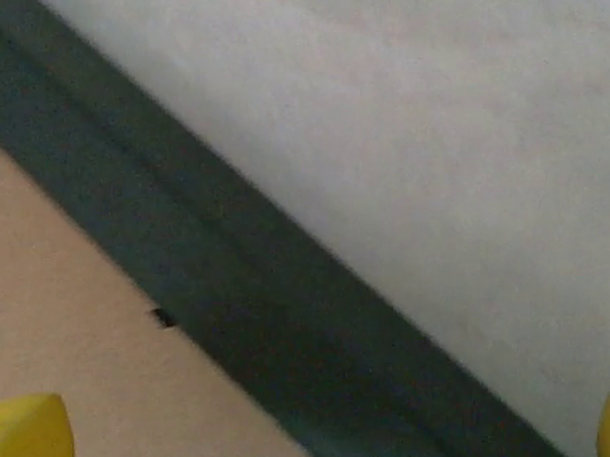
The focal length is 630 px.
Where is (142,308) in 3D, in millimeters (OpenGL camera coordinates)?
(-36, -18, -143)

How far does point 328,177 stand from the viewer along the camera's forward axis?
11.9 cm

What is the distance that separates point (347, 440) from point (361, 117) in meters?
0.06

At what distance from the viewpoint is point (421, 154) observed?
0.365 ft

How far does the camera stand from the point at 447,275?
112 mm

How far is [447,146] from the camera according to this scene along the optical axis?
0.358 ft

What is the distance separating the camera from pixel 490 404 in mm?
100

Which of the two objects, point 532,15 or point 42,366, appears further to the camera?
point 42,366

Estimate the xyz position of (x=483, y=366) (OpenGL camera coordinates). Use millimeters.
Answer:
(32, -24, -112)

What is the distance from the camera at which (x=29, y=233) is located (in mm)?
154

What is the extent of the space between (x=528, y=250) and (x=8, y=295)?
0.409 feet

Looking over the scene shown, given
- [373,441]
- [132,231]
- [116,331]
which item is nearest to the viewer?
[373,441]

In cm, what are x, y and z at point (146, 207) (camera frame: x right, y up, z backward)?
(-2.8, 0.4, -11.3)

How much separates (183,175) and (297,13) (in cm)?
3.7

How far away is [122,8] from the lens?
13.3 centimetres

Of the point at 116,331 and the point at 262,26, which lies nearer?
the point at 262,26

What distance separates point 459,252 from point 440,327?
1.4 centimetres

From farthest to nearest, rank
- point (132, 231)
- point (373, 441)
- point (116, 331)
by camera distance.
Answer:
point (116, 331), point (132, 231), point (373, 441)

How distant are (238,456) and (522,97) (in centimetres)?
9.2

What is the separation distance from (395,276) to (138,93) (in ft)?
0.20

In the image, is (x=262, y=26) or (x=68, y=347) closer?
(x=262, y=26)

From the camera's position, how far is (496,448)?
0.09m

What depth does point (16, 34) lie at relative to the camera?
120 millimetres
